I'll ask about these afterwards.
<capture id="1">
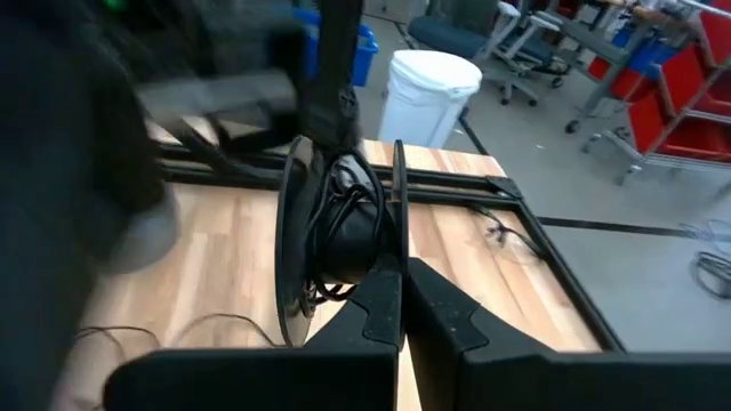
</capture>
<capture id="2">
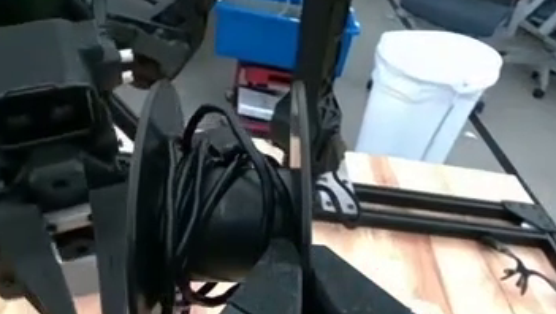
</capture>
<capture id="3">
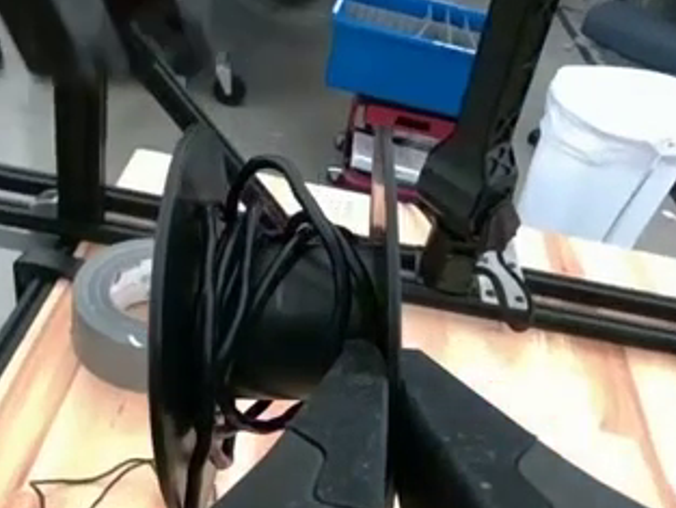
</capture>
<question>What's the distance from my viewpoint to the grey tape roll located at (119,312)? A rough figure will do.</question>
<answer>54 centimetres</answer>
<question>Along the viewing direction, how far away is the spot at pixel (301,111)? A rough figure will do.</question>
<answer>272 centimetres</answer>
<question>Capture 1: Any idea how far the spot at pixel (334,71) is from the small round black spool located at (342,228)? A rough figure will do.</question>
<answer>40 centimetres</answer>
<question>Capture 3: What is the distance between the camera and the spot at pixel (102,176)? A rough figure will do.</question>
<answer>64 centimetres</answer>
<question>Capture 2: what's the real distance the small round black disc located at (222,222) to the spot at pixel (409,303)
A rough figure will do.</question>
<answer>54 centimetres</answer>
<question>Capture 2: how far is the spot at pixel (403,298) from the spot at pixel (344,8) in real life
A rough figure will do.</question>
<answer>34 centimetres</answer>
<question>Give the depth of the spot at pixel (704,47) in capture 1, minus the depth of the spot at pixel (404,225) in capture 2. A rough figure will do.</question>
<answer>163 centimetres</answer>
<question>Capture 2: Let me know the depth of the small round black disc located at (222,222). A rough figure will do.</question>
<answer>12 centimetres</answer>
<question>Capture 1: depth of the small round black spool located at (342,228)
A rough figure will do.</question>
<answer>12 centimetres</answer>
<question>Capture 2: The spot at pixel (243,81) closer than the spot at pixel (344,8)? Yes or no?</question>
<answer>No</answer>
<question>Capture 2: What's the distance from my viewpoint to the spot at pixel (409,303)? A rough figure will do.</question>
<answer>60 centimetres</answer>
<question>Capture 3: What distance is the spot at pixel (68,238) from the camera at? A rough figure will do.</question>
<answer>66 centimetres</answer>
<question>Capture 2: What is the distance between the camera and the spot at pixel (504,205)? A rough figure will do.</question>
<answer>77 centimetres</answer>
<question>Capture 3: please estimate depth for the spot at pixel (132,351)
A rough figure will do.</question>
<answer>52 centimetres</answer>
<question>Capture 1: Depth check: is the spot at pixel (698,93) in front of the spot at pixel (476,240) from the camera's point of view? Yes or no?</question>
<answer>No</answer>
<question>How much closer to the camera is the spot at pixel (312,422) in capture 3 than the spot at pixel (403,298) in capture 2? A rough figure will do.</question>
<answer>53 centimetres</answer>
